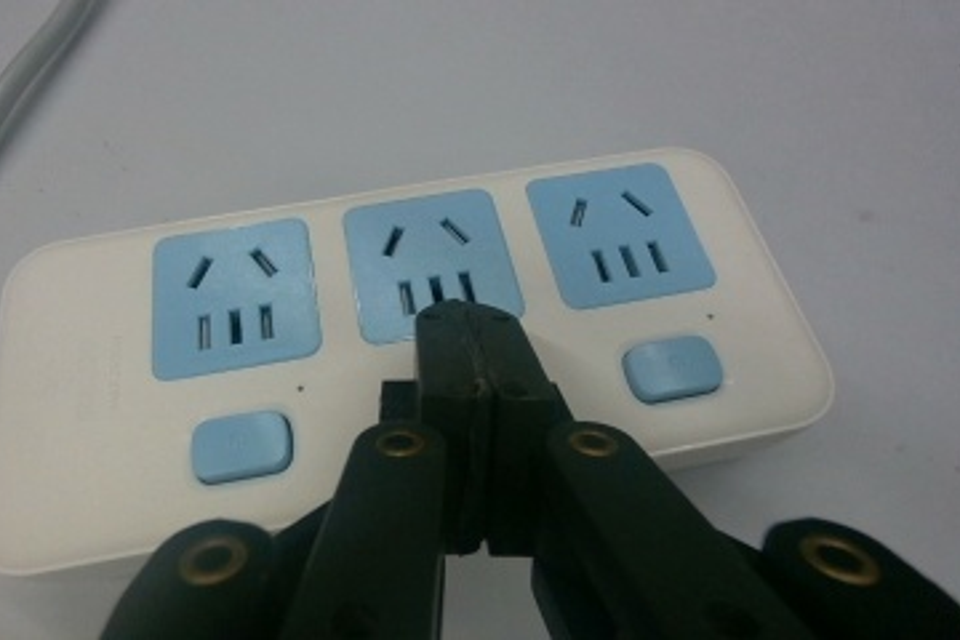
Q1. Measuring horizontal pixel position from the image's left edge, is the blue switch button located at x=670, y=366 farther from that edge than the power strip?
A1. yes

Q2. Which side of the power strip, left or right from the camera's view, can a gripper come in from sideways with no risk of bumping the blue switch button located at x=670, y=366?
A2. left

